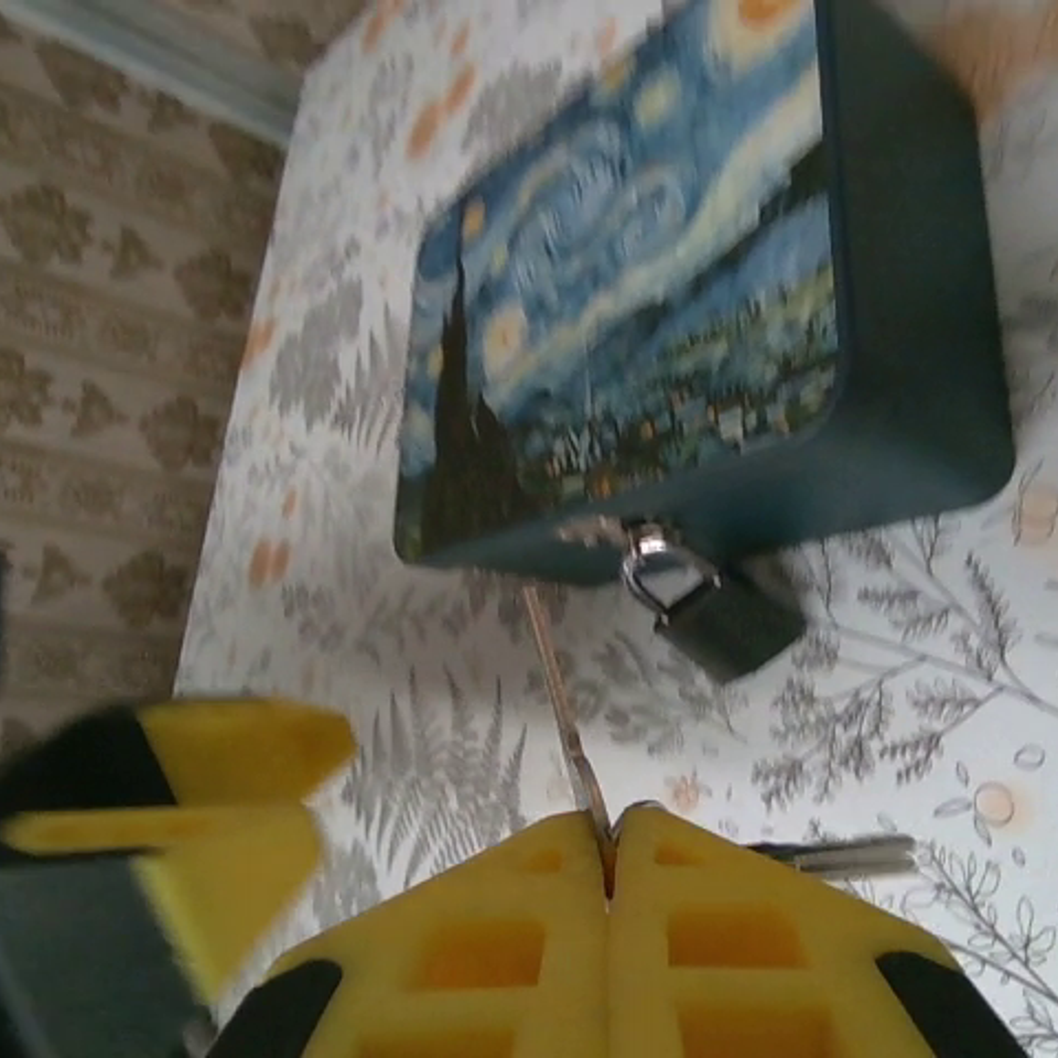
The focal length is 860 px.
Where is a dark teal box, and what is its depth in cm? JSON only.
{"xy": [704, 314], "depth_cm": 18.9}
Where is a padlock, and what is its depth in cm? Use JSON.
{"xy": [728, 627], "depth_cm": 23.8}
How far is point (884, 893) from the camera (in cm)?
20.9
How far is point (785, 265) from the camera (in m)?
0.174
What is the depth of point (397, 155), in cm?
55.1
